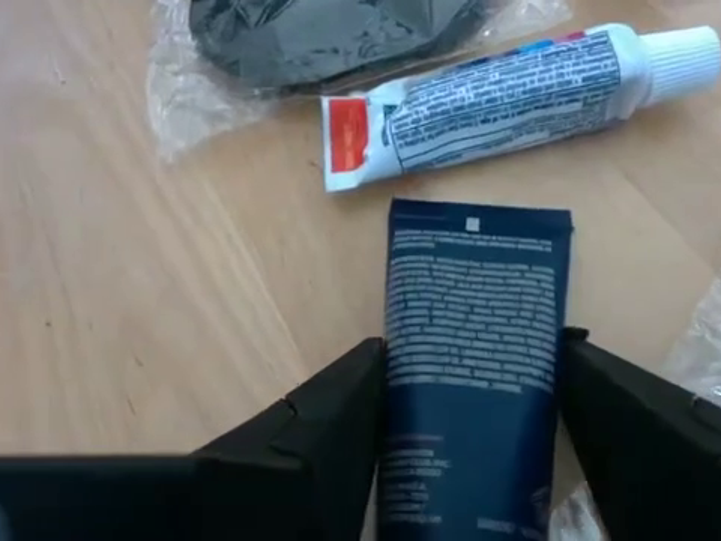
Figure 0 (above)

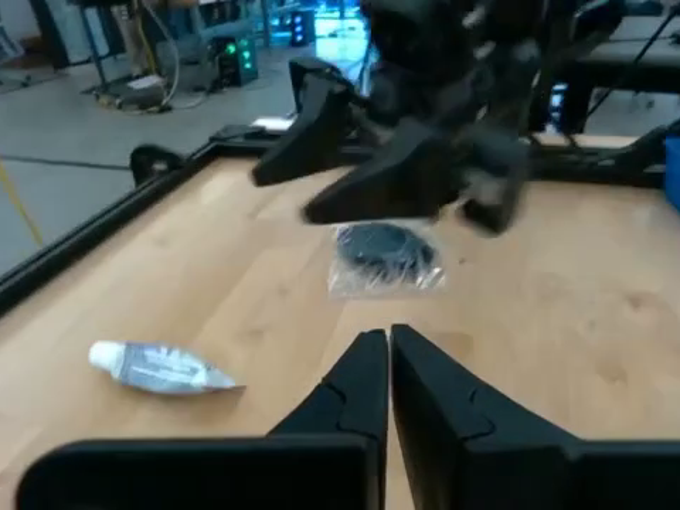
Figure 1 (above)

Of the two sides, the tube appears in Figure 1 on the left.
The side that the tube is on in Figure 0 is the right.
